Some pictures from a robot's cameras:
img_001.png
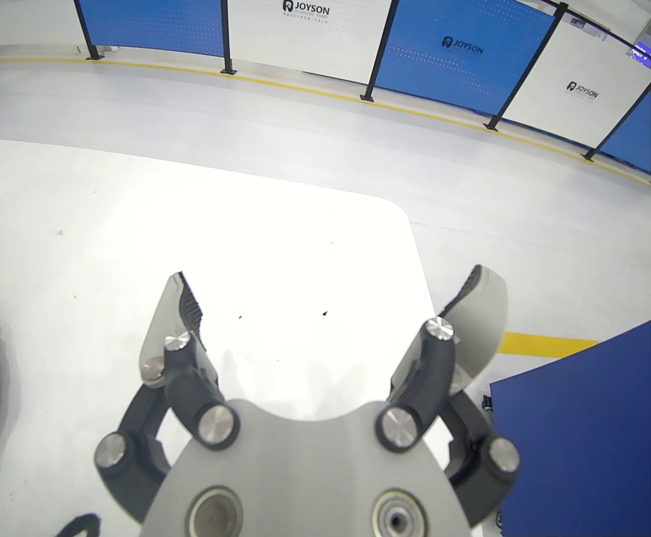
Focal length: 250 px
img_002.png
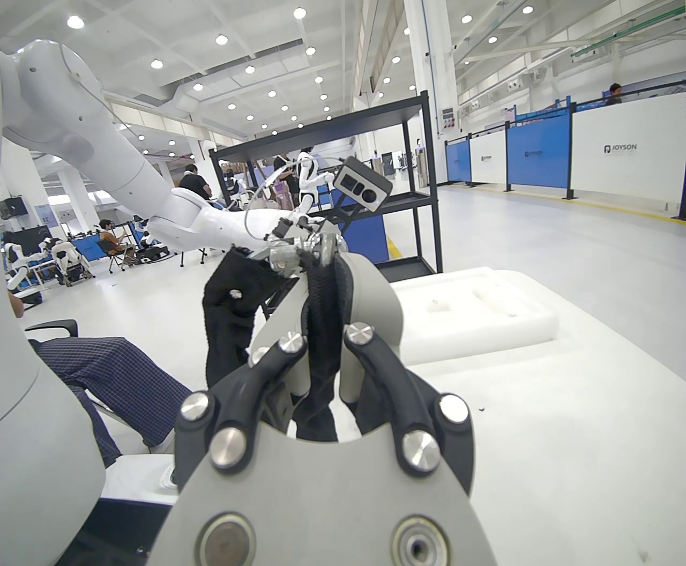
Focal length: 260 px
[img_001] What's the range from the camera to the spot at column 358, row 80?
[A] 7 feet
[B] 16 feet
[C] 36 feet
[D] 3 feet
[A]
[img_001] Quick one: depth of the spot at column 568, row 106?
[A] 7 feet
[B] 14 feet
[A]
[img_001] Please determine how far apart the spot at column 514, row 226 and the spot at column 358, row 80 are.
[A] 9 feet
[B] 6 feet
[B]
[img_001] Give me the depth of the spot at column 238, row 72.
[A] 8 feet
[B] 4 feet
[A]
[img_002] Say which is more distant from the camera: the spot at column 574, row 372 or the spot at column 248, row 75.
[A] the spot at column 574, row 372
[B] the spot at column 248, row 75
[B]
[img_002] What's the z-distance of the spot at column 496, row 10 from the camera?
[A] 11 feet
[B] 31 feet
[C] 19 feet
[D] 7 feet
[A]
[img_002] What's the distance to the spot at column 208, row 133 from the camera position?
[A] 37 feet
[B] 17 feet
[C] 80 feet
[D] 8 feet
[B]
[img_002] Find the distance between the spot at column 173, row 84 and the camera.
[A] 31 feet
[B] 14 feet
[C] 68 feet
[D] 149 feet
[B]
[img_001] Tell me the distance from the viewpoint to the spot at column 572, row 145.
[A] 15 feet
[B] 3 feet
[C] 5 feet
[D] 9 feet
[D]
